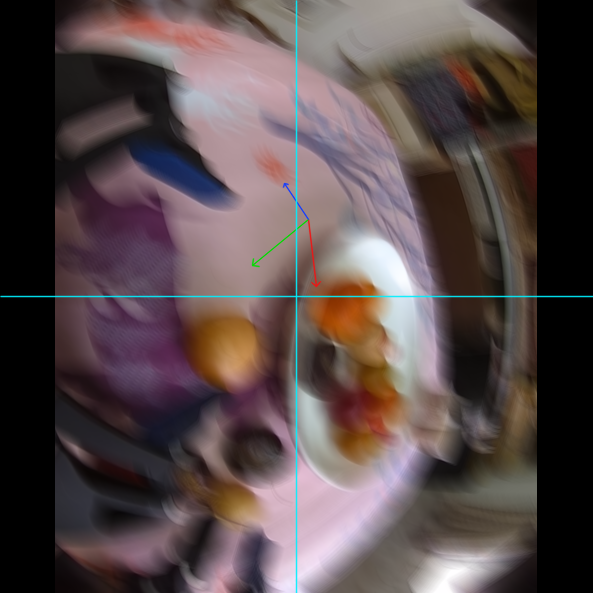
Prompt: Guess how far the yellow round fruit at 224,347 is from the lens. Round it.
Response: Approximately 11 cm

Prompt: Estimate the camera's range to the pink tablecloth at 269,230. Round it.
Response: Approximately 17 cm

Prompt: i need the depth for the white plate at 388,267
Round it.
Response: Approximately 25 cm

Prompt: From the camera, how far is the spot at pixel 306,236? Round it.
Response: Approximately 19 cm

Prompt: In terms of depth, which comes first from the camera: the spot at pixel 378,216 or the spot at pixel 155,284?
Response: The spot at pixel 155,284

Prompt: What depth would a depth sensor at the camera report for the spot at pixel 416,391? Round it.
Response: Approximately 27 cm

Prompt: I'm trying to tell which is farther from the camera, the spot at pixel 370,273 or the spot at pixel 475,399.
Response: The spot at pixel 475,399

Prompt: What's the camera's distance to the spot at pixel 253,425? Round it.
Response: Approximately 14 cm

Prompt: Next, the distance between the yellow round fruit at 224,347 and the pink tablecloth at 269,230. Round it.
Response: Approximately 10 cm

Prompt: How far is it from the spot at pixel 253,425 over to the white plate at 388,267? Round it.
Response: Approximately 22 cm

